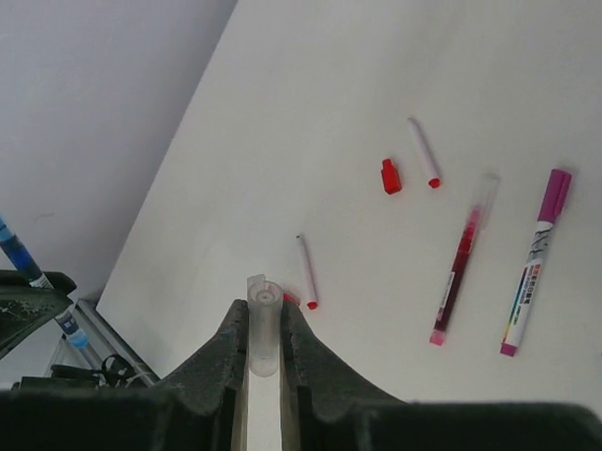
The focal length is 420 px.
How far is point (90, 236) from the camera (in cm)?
75.1
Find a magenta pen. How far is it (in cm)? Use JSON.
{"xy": [534, 259], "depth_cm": 29.7}
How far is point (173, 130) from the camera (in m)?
0.789
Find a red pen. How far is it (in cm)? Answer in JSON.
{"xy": [461, 259], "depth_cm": 33.2}
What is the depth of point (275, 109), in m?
0.559
